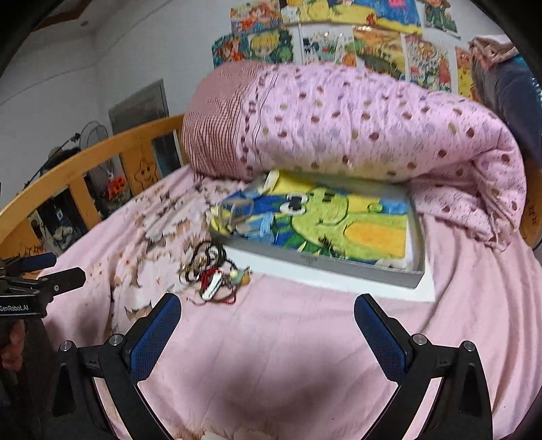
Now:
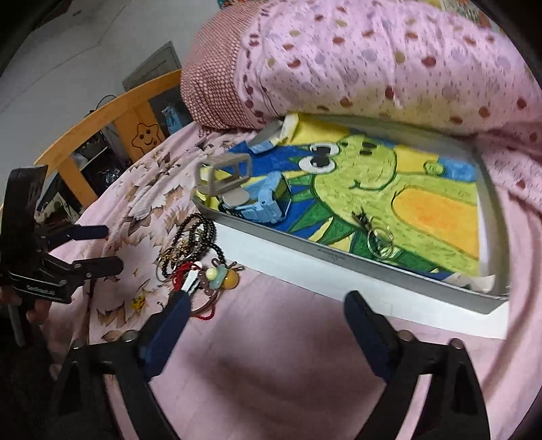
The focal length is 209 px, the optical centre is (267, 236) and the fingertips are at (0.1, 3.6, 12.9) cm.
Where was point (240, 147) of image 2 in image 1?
[238, 194]
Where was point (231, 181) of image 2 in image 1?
[241, 217]
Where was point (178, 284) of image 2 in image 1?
[204, 285]
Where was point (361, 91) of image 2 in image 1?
[326, 158]
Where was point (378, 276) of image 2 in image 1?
[339, 271]
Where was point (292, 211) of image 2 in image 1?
[279, 238]
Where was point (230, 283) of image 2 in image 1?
[245, 281]
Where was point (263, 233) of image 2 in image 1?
[263, 250]
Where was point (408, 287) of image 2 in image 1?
[358, 275]
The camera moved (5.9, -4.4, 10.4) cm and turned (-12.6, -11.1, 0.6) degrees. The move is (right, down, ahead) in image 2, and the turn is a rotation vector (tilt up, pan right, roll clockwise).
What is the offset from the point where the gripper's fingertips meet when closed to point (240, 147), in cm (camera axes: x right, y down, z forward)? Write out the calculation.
Match in image 1: (238, 194)
Lens distortion: small
Without the rotation = (238, 194) rotated by (12.6, 11.1, -0.6) degrees = (278, 144)
Parallax in x = 278 - 240 = 38 px
Pixels from centre = 278 - 267 = 11 px
Depth = (focal length * move right - pixels from centre * move ahead) / parallax = (209 * 5.9 - 11 * 10.4) / 38 = (1233.1 - 114.4) / 38 = 1118.7 / 38 = 29.4 cm
Right of the camera: about -4.1 cm
Down from the camera: about -13.5 cm
Offset = (right, down, depth) - fingertips = (-4.1, -13.5, 29.4) - (0.1, 3.6, 12.9) = (-4.2, -17.1, 16.5) cm
Would closing now pinch that exact spot? no
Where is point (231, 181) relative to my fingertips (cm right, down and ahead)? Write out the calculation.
Match in image 1: (241, 217)
Lens distortion: small
Without the rotation = (241, 217) rotated by (12.6, 11.1, -0.6) degrees = (281, 169)
Parallax in x = 281 - 231 = 50 px
Pixels from centre = 281 - 267 = 14 px
Depth = (focal length * move right - pixels from centre * move ahead) / parallax = (209 * 5.9 - 14 * 10.4) / 50 = (1233.1 - 145.6) / 50 = 1087.5 / 50 = 21.8 cm
Right of the camera = (x - centre x) * depth / focal length = (231 - 267) * 21.8 / 209 = -3.8 cm
Down from the camera = (y - centre y) * depth / focal length = (181 - 236) * 21.8 / 209 = -5.7 cm
Offset = (right, down, depth) - fingertips = (-3.8, -5.7, 21.8) - (0.1, 3.6, 12.9) = (-3.9, -9.3, 8.9) cm
Would closing now pinch that exact spot? no
